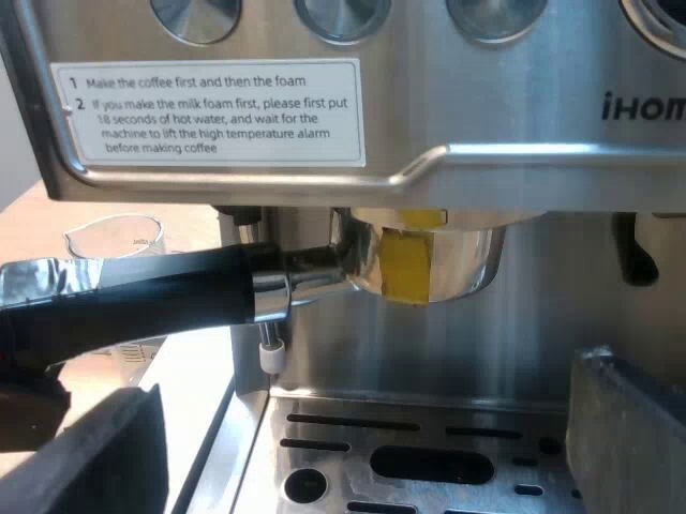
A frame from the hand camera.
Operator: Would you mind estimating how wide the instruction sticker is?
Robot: 25 millimetres.
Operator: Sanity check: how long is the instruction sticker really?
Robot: 69 millimetres.
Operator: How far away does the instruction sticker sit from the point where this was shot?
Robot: 150 millimetres.
